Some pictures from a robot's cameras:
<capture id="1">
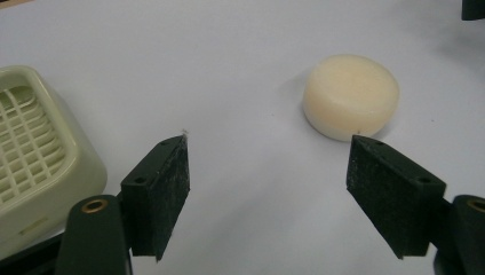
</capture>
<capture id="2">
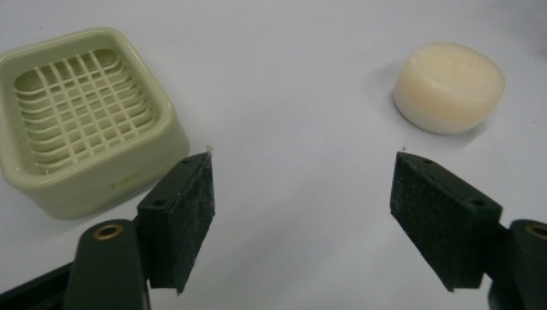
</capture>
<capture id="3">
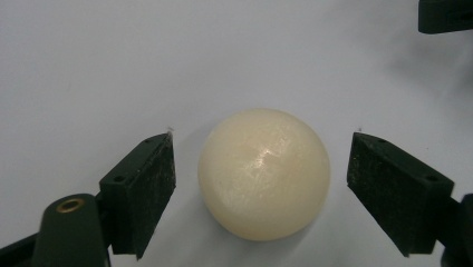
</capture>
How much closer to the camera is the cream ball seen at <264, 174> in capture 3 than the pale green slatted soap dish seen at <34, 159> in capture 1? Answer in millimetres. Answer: 49 mm
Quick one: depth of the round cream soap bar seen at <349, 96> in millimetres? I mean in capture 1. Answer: Roughly 169 mm
